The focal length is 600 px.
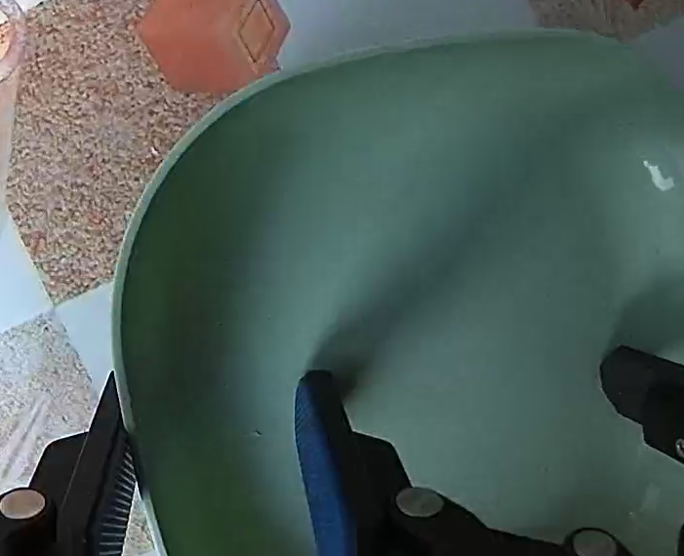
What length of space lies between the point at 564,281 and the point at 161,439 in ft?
0.30

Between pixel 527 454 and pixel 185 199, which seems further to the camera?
pixel 527 454

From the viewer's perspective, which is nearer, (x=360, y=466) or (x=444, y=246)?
(x=360, y=466)

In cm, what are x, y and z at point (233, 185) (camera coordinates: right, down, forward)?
(-1.9, -1.6, 10.4)

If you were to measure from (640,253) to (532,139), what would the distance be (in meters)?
0.04

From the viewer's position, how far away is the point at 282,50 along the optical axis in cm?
12.3

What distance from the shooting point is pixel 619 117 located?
11.9cm

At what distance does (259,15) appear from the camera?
0.398 feet

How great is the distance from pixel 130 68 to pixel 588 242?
110 mm

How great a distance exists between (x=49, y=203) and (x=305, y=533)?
0.09 m

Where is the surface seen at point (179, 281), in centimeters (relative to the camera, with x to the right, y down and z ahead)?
(-2.9, 0.1, 10.5)

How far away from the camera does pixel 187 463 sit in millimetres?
112

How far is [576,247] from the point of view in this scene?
0.435 feet

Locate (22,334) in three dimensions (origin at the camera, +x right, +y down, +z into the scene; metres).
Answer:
(-0.069, 0.013, 0.118)

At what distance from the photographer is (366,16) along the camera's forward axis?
12.6 cm

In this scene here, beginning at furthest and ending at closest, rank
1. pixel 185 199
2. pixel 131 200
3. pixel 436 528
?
pixel 131 200
pixel 185 199
pixel 436 528

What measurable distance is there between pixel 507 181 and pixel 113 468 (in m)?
0.09

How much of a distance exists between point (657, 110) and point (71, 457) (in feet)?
0.44

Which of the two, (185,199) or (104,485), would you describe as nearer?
(104,485)

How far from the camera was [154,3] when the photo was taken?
11.6 centimetres

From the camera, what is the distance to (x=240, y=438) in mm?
118

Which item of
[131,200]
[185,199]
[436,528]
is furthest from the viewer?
[131,200]

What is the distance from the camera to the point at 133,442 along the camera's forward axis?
3.84 inches
